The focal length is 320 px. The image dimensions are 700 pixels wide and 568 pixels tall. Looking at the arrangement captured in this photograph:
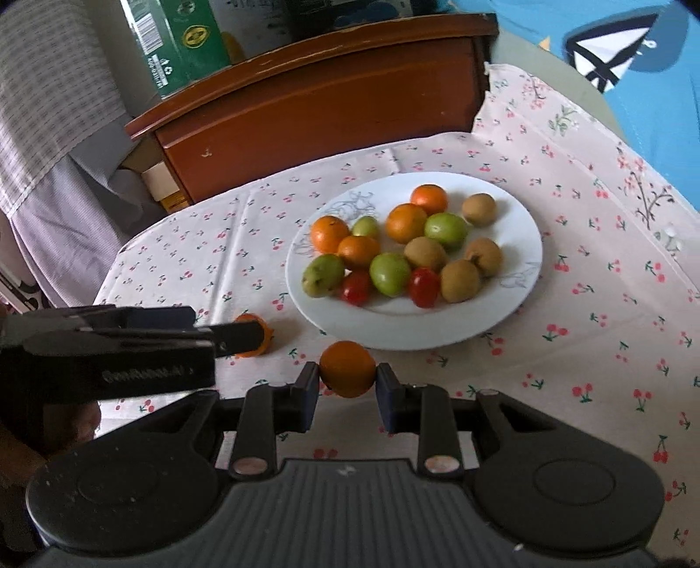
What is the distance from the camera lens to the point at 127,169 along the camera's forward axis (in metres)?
0.52

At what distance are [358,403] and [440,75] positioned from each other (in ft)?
1.25

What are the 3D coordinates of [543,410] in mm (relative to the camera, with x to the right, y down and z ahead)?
(111, 65, 150)

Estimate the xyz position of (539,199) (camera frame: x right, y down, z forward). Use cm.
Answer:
(18.7, -9.0, 26.5)

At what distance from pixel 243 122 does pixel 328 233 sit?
0.767 ft

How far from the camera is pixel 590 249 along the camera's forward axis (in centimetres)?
21.2

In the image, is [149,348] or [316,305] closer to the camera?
[149,348]

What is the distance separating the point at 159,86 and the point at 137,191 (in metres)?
0.30

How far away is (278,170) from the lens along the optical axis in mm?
424

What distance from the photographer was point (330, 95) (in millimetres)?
347

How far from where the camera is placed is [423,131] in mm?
387

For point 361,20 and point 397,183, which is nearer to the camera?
point 397,183

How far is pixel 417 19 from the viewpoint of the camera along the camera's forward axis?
262mm

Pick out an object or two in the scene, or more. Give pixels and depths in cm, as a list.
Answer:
- white plate [519, 223]: 23.4 cm
- green carton [180, 44]: 26.6 cm
- tangerine [348, 368]: 13.4 cm

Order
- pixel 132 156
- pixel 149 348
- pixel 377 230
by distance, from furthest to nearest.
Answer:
1. pixel 132 156
2. pixel 377 230
3. pixel 149 348

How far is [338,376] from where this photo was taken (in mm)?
133

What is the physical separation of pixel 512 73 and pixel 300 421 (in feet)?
1.26

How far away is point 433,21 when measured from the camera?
0.26 meters
